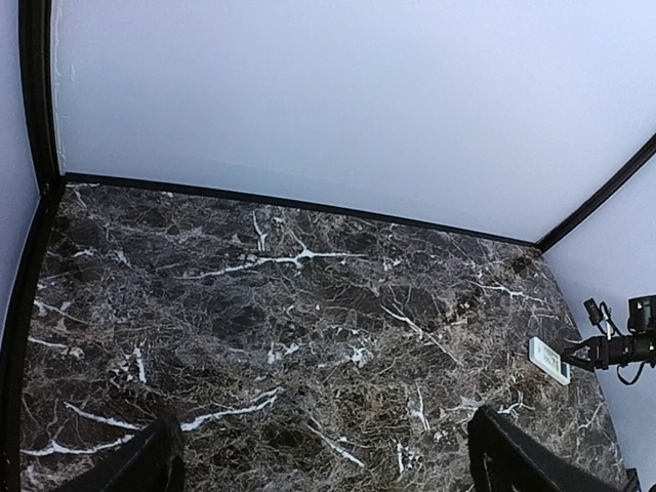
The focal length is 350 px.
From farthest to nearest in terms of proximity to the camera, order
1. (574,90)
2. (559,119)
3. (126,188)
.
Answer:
(559,119) > (574,90) > (126,188)

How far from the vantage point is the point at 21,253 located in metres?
0.324

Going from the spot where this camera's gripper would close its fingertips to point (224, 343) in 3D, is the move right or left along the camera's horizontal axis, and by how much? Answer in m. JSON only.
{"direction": "left", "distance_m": 0.109}

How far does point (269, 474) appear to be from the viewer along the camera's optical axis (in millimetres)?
308

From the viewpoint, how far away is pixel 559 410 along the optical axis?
1.747ft

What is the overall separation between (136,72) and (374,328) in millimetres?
451

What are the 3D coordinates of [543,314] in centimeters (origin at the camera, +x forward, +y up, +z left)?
(69.3, -15.5, -52.1)

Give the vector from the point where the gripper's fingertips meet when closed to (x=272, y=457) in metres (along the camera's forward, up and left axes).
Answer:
(0.228, -0.165, 0.052)

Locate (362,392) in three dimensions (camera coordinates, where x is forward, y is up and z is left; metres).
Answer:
(0.410, -0.179, -0.053)

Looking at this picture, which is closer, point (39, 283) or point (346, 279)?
point (39, 283)

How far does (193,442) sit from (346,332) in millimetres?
238

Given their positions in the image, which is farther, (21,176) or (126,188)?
(126,188)

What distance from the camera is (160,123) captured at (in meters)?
0.404

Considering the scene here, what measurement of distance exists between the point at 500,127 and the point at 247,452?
0.605 m

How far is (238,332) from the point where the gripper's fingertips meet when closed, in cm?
31.6

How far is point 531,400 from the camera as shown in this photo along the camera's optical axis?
20.36 inches

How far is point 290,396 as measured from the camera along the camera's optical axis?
1.218 ft

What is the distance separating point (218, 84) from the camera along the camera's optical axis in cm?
38.3

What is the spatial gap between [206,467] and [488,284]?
0.602m

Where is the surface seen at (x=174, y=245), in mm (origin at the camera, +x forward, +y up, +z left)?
(421, 2, 183)

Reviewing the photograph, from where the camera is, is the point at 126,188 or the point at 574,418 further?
the point at 574,418

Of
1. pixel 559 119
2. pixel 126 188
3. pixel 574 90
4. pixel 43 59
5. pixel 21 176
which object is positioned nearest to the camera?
pixel 43 59

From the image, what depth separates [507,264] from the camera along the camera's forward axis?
73.5 centimetres

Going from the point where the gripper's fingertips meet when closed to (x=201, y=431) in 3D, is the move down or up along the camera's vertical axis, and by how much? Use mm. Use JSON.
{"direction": "down", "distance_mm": 131}

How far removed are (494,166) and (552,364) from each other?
0.417 m

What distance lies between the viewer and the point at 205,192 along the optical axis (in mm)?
495

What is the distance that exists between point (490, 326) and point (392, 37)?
1.664ft
